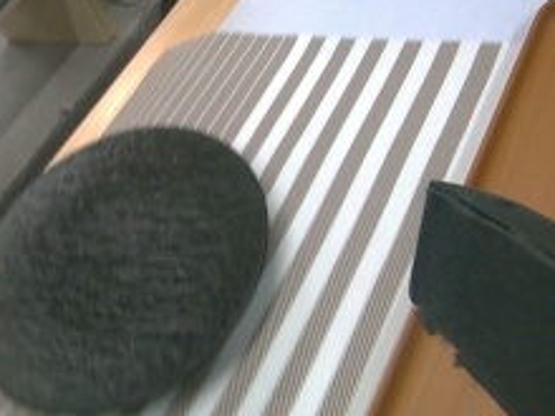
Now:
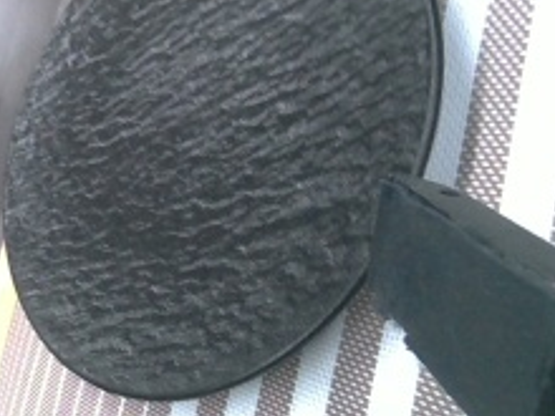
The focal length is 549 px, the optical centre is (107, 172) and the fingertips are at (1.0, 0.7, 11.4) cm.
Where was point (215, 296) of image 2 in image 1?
[106, 364]
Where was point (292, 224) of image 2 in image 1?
[163, 336]
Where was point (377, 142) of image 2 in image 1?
[219, 309]
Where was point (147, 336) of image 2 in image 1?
[56, 377]
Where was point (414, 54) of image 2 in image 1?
[249, 272]
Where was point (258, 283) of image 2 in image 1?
[134, 363]
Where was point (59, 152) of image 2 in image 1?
[31, 245]
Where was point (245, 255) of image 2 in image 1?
[131, 347]
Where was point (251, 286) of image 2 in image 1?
[129, 364]
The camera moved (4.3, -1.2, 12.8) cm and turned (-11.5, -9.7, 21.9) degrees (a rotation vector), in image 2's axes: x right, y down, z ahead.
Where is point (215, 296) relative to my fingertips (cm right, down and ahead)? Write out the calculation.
In image 1: (106, 364)
Lens distortion: small
Corrected for the turn = (106, 364) rotated by (11.5, 9.7, -21.9) degrees = (246, 222)
Shift in y = 222 - 296 = -74 px
Pixels from centre = 222 - 172 = 50 px
Depth = (focal length * move down - pixels from centre * move ahead) / shift = (549 * (-1.2) - 50 * 12.8) / (-74) = (-658.8 - 640) / (-74) = -1298.8 / (-74) = 17.6 cm
Right of the camera = (x - centre x) * depth / focal length = (215 - 107) * 17.6 / 549 = 3.5 cm
Down from the camera = (y - centre y) * depth / focal length = (296 - 172) * 17.6 / 549 = 4.0 cm
Offset = (right, down, depth) - fingertips = (3.5, 4.0, 17.6) - (1.0, 0.7, 11.4) = (2.5, 3.3, 6.2) cm
Is that point where the fingertips would close? no
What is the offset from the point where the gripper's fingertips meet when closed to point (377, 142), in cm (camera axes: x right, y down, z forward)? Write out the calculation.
In image 1: (219, 309)
Lens distortion: small
Corrected for the turn = (219, 309) rotated by (11.5, 9.7, -21.9) degrees = (339, 132)
Shift in x = 339 - 377 = -38 px
Pixels from centre = 339 - 107 = 232 px
Depth = (focal length * move right - pixels from centre * move ahead) / shift = (549 * 4.3 - 232 * 12.8) / (-38) = (2360.7 - 2969.6) / (-38) = -608.9 / (-38) = 16.0 cm
Right of the camera = (x - centre x) * depth / focal length = (377 - 107) * 16.0 / 549 = 7.9 cm
Down from the camera = (y - centre y) * depth / focal length = (142 - 172) * 16.0 / 549 = -0.9 cm
Offset = (right, down, depth) - fingertips = (7.9, -0.9, 16.0) - (1.0, 0.7, 11.4) = (6.9, -1.6, 4.6) cm
Is that point where the fingertips would close? no
